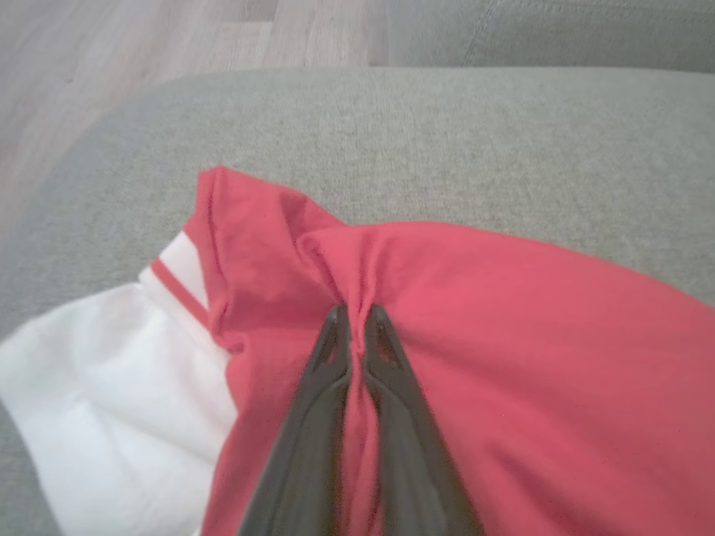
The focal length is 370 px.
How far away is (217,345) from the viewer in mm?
106

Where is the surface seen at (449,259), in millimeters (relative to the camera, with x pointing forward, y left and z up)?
(112, -28, 3)

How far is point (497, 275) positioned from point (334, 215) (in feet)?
0.19

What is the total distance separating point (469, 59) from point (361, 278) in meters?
0.31

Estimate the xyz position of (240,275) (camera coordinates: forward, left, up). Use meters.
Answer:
(0.110, 0.035, -0.002)

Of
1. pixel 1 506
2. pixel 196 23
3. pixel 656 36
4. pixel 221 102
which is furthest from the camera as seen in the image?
pixel 196 23

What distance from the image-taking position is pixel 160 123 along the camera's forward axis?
0.585ft

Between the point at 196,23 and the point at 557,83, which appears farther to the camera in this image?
the point at 196,23

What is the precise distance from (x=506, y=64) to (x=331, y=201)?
10.80 inches

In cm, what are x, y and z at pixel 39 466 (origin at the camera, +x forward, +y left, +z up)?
(9.5, 9.0, -5.6)

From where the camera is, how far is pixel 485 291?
0.358 feet

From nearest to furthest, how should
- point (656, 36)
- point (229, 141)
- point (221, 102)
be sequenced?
point (229, 141), point (221, 102), point (656, 36)

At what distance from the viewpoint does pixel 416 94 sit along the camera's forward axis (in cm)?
17.2

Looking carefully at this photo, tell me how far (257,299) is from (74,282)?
0.08 m

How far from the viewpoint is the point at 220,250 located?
0.12 metres

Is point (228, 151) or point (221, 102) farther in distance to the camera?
point (221, 102)

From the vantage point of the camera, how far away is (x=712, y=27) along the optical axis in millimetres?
288

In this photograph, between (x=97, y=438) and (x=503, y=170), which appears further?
(x=503, y=170)

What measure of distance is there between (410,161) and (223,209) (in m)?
0.07

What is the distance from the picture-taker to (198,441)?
9.7 cm

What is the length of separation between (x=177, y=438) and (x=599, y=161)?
0.571ft

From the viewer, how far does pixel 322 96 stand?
0.18 m

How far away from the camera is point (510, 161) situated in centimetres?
14.3
